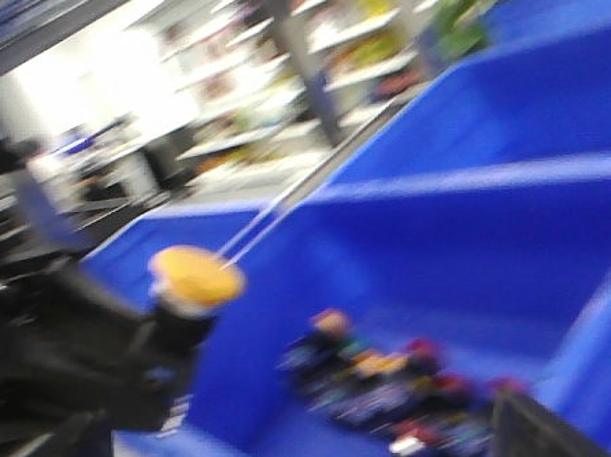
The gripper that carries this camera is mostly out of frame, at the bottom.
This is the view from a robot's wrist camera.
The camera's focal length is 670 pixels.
1. How far do I shift left or right to line up with the yellow button at (193, 274)? Use centimetres. Roughly is fine. Reply in plain English.
Around 4 centimeters to the left.
2. Along the tool's pointing axis, how far past the tip is the yellow button at (193, 274)? Use centimetres. Roughly is fine. Reply in plain English.
Around 16 centimeters forward.
